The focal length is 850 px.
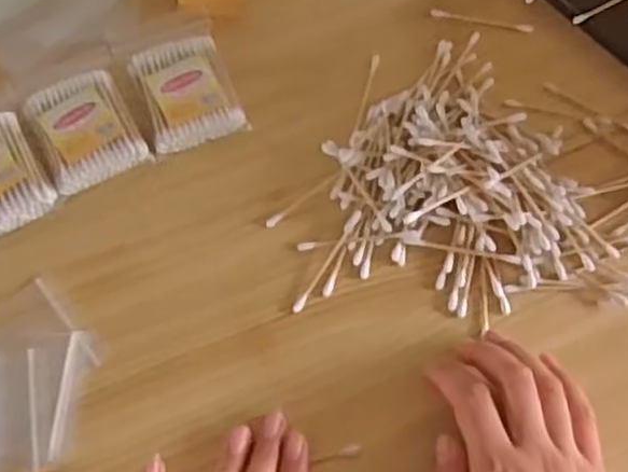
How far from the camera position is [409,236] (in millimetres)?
504

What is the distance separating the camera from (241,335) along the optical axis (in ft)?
1.627

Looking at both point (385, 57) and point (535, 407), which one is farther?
point (385, 57)

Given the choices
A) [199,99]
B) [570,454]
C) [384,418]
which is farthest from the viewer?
[199,99]

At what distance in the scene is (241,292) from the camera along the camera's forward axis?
19.88 inches

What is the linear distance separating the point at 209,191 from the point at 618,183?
10.07 inches

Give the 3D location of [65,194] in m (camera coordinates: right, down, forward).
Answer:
(-0.148, -0.026, 0.524)

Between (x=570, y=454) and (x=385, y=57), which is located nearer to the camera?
(x=570, y=454)

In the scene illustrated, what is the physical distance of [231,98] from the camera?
1.774 ft

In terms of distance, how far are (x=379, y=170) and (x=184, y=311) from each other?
141mm

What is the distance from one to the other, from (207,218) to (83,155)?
3.32 inches

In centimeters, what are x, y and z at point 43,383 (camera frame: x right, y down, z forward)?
(-14.6, 7.9, 48.4)

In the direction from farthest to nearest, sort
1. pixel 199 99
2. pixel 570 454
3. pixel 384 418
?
pixel 199 99 > pixel 384 418 > pixel 570 454

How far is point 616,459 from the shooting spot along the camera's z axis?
1.465 ft

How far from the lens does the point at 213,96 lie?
536mm

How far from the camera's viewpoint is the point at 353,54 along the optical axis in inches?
22.02

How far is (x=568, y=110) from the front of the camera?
1.773ft

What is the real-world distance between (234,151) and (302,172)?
45 mm

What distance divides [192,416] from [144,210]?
0.128 m

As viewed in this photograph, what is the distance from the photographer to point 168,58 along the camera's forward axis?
55.3cm

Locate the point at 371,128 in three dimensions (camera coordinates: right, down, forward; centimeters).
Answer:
(3.6, -6.8, 53.4)

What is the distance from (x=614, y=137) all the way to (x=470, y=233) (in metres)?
0.123

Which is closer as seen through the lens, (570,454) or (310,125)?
(570,454)
